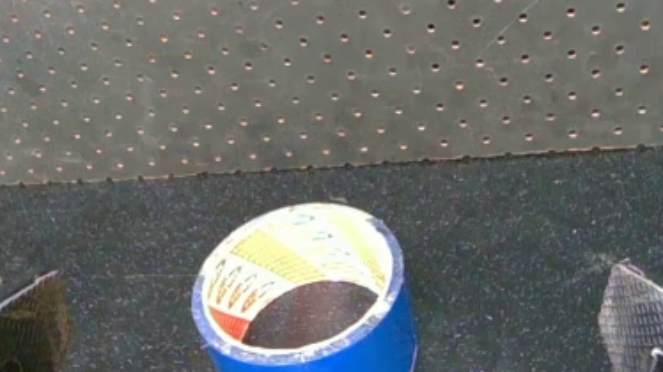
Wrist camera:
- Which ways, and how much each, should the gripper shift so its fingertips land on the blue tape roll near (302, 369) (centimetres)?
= 1.3 left, 11.0 down, 6.4 forward
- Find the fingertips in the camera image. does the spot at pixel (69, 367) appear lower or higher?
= lower
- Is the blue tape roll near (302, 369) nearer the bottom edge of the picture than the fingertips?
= yes
